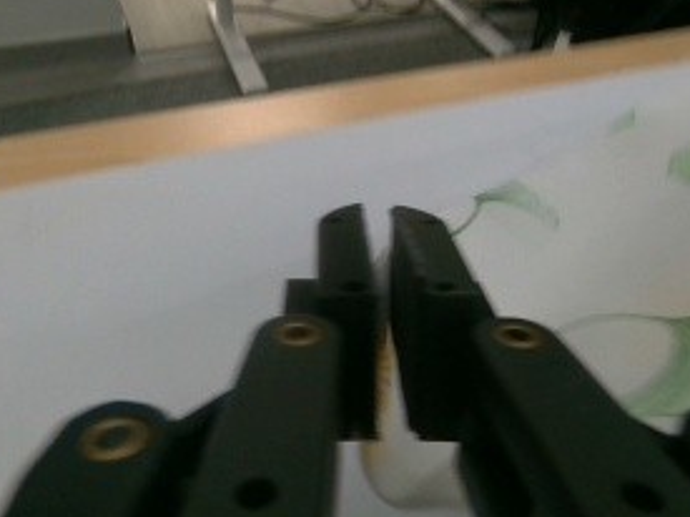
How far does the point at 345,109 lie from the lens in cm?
28.6

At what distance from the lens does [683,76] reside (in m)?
0.332

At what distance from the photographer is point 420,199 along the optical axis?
241 millimetres

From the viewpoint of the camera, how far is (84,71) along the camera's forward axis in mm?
1391

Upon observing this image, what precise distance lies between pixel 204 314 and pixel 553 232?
14.9 centimetres

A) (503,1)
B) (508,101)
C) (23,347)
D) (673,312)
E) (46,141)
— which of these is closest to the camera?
(23,347)

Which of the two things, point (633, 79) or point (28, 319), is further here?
point (633, 79)

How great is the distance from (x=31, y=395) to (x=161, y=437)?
137mm

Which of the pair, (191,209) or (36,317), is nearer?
(36,317)

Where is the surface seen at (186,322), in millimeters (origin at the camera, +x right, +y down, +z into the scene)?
(-56, 23, 192)

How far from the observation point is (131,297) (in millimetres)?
196

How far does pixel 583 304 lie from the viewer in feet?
0.690

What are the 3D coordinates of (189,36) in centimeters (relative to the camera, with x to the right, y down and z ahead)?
(-44.9, -64.0, 156.9)

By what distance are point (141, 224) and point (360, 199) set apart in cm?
9.1

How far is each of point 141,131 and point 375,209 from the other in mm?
127

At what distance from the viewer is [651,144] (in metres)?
0.281

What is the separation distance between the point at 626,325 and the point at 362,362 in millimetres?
160

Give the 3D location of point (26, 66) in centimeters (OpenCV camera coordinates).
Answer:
(-81.4, -49.0, 137.8)

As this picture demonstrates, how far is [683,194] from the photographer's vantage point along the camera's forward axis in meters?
0.257

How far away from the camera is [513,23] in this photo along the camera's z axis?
171.3 cm

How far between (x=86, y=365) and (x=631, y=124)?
28.5 centimetres

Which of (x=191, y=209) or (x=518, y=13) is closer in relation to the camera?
(x=191, y=209)

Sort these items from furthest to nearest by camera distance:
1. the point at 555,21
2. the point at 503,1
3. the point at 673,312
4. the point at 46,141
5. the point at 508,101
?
the point at 503,1 > the point at 555,21 > the point at 508,101 > the point at 46,141 > the point at 673,312
